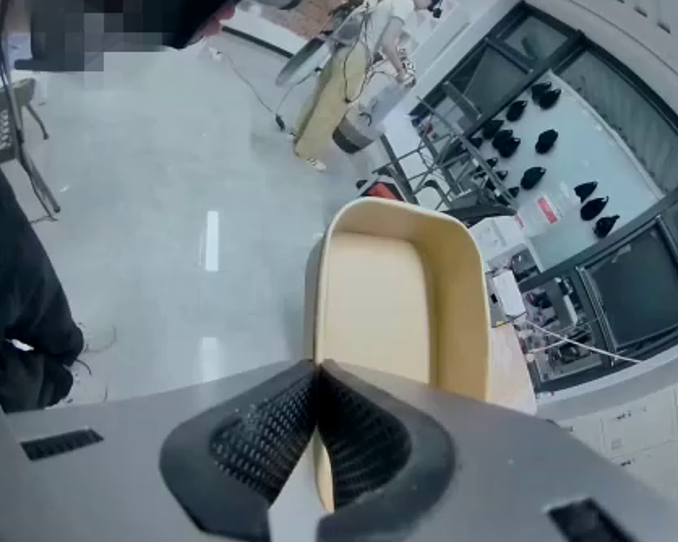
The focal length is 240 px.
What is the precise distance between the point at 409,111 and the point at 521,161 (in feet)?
6.779

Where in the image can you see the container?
(407, 307)

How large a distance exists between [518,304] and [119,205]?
2.051 meters

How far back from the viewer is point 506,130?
243.5 centimetres

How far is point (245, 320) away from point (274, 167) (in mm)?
1283

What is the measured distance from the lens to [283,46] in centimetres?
296.5

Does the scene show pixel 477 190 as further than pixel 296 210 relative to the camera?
Yes

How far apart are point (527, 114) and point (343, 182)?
243.0 centimetres

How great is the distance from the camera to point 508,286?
95.2cm

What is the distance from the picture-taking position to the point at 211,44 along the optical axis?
2.126 meters

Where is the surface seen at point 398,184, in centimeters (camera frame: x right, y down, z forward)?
(36.2, -51.1, 139.4)

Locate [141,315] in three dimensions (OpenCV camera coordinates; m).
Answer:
(-0.932, 0.244, 0.969)

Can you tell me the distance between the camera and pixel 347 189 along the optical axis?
2371 mm

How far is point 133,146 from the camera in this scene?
117.9 cm

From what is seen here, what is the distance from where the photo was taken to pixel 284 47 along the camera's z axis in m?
2.998

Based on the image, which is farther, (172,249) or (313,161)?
(313,161)

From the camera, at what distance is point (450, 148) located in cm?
296.3
